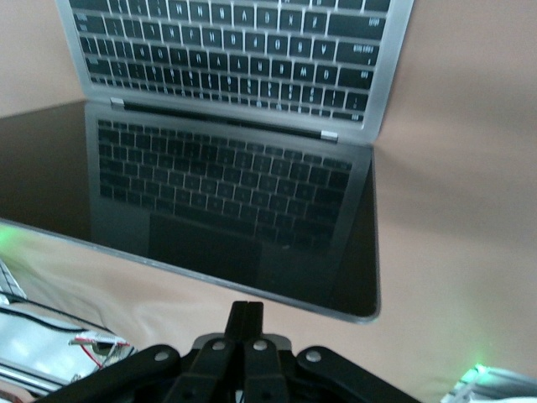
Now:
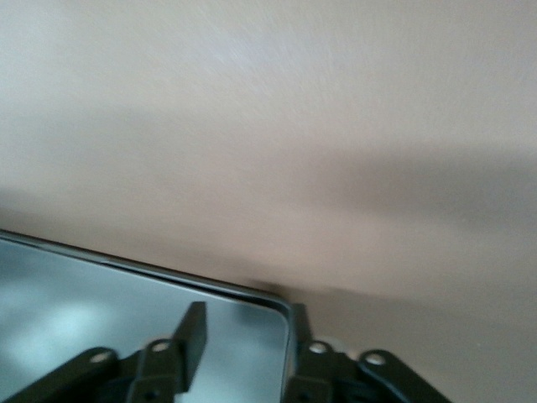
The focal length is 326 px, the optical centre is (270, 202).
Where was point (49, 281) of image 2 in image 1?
out of view
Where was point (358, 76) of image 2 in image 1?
out of view
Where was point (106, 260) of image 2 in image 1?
out of view
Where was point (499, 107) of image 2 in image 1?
out of view
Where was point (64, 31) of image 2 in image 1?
out of view
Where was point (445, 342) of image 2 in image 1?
out of view
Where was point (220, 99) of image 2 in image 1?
out of view
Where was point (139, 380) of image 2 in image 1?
on the gripper
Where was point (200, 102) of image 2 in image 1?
out of view
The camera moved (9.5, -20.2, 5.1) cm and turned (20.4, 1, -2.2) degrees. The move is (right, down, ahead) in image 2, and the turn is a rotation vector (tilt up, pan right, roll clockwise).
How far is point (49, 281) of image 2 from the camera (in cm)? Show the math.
In image 1: out of view, so can't triangulate
Depth by eye ≈ 22.7 cm
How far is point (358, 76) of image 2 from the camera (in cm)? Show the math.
In image 1: out of view, so can't triangulate
Depth by eye ≈ 15.2 cm
